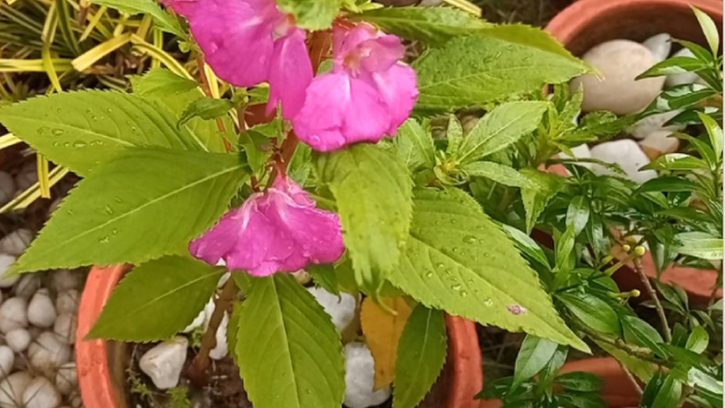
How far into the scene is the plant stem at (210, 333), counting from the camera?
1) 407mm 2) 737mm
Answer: 2
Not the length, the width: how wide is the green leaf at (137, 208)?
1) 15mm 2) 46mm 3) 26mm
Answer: 2
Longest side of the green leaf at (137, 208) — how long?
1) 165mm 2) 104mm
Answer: 2
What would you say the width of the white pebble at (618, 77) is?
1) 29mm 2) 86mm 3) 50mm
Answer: 3
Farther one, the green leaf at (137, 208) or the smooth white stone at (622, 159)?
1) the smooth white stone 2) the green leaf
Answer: 1
